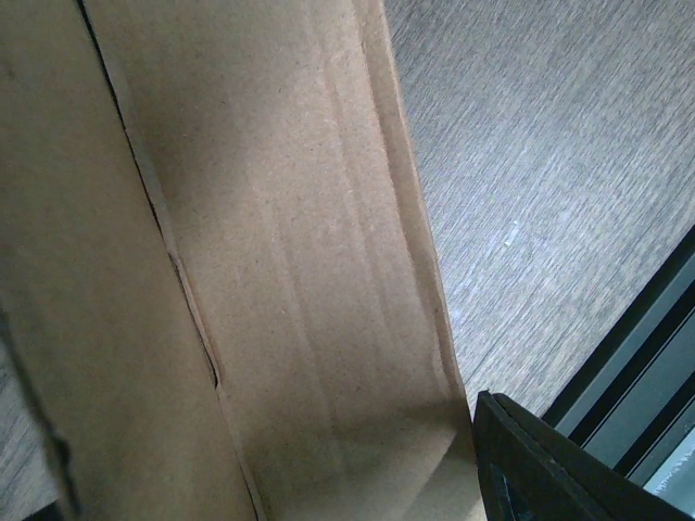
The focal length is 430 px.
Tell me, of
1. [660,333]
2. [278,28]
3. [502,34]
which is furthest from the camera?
[660,333]

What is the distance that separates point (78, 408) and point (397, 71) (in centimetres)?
15.3

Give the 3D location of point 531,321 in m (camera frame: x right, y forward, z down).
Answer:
(0.079, 0.186, 0.025)

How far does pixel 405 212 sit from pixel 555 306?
0.440 ft

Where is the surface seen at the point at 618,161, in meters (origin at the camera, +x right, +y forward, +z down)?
(0.111, 0.175, -0.043)

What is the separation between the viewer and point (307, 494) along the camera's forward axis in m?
0.086

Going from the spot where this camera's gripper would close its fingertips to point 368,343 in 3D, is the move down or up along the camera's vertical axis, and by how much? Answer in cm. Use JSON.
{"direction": "up", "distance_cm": 1.9}

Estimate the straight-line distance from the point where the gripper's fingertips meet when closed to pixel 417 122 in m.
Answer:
0.118

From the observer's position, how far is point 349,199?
0.256ft

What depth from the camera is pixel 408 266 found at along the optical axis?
3.26 inches

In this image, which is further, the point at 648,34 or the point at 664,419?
the point at 664,419

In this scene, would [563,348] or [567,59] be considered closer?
[567,59]

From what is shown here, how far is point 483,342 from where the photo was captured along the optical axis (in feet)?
0.612

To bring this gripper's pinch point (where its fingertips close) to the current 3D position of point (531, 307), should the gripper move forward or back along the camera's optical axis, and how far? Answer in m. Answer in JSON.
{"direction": "forward", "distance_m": 0.090}

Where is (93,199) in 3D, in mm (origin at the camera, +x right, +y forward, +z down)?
(-38, 61, -9)

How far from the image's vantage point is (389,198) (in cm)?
8.0

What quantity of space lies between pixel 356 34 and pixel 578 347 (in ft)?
0.567

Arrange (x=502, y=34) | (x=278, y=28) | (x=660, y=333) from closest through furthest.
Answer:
(x=278, y=28) < (x=502, y=34) < (x=660, y=333)

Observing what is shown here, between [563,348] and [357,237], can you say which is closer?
[357,237]

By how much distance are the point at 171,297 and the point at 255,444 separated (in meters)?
0.033

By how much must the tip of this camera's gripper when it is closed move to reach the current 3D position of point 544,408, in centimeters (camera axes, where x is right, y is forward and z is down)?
(8.8, 10.0, 3.2)

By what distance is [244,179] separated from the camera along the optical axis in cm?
7.5

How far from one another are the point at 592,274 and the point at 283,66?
0.542ft

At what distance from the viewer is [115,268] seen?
0.202 feet

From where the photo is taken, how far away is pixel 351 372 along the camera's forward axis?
8.4 centimetres

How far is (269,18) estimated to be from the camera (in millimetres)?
71
